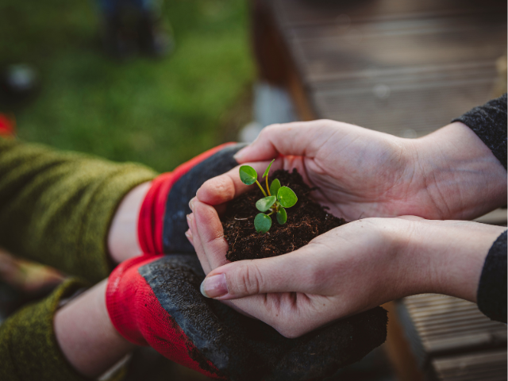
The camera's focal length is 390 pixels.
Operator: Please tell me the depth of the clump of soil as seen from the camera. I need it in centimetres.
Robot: 21.6 centimeters
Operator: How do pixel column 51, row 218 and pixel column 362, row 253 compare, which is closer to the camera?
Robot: pixel column 362, row 253
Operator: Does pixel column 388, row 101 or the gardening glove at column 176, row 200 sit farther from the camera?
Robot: pixel column 388, row 101
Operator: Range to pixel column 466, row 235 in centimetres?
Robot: 20.2 centimeters
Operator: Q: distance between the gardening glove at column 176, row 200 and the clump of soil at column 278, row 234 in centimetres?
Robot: 9.2 centimeters
